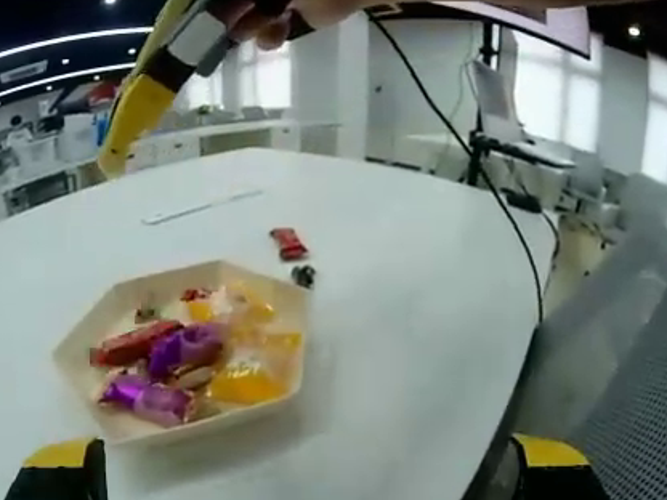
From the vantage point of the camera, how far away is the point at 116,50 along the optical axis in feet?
14.68

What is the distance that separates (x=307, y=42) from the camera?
411.2 cm

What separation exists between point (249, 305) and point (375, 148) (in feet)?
16.17

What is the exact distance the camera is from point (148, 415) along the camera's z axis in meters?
0.17

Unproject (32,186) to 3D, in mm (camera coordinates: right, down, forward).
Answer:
(-2563, -688, 2055)

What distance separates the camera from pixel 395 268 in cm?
41.4

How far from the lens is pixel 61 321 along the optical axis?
0.27 metres

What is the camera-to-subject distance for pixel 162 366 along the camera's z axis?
21.0 cm

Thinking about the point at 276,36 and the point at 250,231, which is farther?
the point at 250,231

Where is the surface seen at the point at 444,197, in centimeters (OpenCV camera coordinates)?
(26.3, -12.8, 76.7)

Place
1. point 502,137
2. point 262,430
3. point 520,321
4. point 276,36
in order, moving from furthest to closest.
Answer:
point 502,137 → point 520,321 → point 276,36 → point 262,430

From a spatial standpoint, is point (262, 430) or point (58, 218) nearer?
point (262, 430)

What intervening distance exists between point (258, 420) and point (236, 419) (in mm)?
27

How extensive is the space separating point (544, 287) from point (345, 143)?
4.22 meters

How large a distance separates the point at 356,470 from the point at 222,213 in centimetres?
50.5

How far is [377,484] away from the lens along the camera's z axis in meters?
0.16

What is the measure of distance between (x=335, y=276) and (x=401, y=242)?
14.8 cm

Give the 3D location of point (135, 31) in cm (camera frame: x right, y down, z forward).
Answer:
(-297.5, -370.6, 392.6)

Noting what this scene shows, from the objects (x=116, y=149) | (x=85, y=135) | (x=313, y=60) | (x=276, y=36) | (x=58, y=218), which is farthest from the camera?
(x=313, y=60)

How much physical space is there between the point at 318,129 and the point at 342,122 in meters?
0.40

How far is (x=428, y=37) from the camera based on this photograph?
3.96 metres

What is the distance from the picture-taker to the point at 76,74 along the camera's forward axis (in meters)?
4.20

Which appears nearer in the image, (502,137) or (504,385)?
(504,385)
